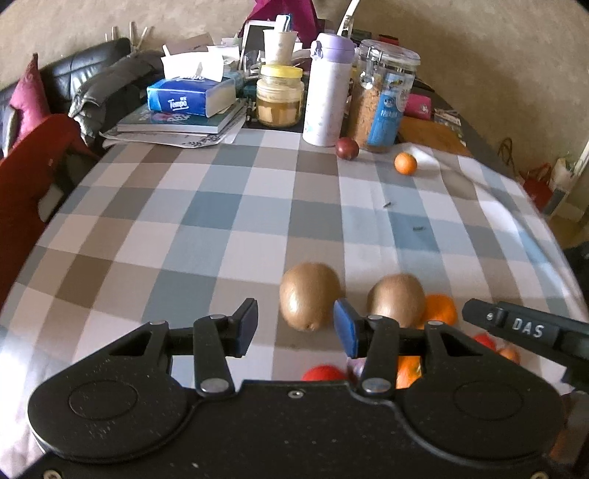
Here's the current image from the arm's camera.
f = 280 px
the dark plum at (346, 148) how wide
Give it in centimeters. 3.7 centimeters, roughly.
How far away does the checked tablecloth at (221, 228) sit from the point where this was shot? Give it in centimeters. Somewhere near 30.3 centimeters.
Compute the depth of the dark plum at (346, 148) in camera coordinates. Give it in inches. I'd estimate 15.9 inches.
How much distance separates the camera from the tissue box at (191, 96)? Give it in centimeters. Roughly 42.5 centimeters.
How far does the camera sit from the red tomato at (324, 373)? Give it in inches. I'd say 7.2 inches.
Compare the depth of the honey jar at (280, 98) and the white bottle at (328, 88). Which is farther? I think the honey jar.
